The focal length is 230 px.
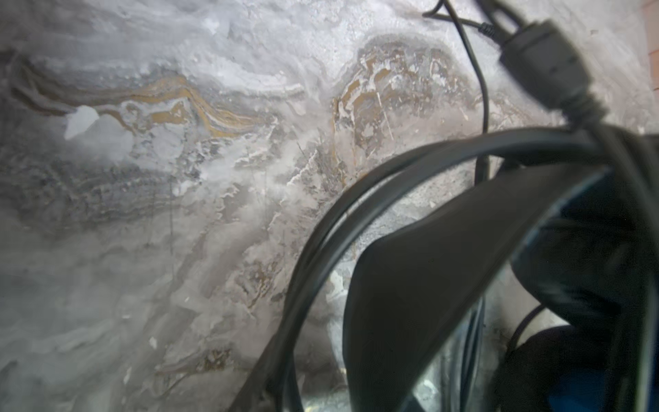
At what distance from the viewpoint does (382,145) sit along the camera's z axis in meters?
0.134

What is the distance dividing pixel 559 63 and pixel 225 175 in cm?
11.9

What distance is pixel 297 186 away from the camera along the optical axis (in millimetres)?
112

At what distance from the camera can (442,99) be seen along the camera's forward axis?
15.7 cm

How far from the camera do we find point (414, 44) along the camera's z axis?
0.150 m

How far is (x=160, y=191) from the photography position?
0.296 feet

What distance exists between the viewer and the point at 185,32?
0.098 metres

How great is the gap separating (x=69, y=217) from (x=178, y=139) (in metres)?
0.043

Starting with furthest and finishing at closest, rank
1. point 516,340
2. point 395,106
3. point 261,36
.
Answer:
point 516,340 → point 395,106 → point 261,36

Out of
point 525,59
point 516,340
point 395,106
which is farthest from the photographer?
point 516,340

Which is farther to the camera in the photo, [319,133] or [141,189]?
[319,133]

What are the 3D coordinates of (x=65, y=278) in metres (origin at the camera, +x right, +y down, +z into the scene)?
(-0.087, 0.021, 0.078)

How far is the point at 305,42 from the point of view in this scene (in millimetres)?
119

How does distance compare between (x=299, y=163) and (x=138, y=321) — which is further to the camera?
(x=299, y=163)

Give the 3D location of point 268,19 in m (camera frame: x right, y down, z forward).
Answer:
(-0.026, -0.088, 0.112)

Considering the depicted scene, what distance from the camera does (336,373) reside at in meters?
0.112

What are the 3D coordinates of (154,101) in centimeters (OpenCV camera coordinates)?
(-6.7, -4.1, 9.2)

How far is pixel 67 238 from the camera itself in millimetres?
79

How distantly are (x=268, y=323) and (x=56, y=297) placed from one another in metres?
0.072

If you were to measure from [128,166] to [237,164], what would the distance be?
0.126ft

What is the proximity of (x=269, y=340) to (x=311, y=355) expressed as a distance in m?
0.022

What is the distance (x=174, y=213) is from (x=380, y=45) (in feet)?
0.461
